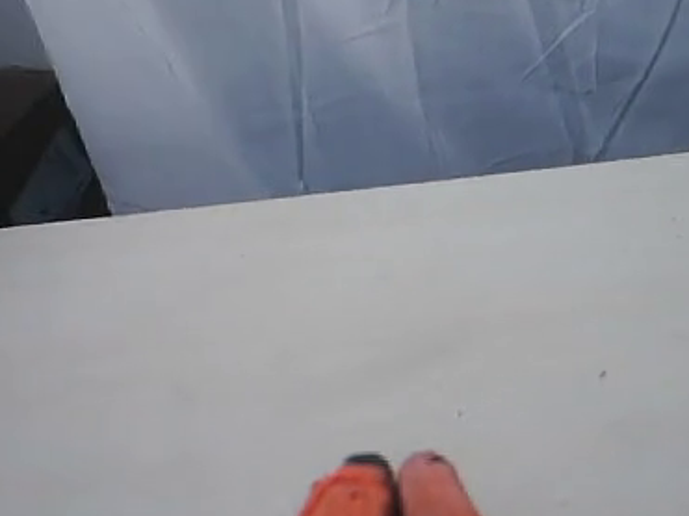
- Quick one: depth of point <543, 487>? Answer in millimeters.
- 450 millimeters
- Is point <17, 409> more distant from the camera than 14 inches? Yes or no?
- yes
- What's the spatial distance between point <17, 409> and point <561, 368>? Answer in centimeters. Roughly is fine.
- 33 centimeters
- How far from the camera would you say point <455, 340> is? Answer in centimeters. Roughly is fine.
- 55 centimeters
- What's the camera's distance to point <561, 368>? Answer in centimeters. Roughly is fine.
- 52 centimeters
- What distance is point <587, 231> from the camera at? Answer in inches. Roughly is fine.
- 24 inches
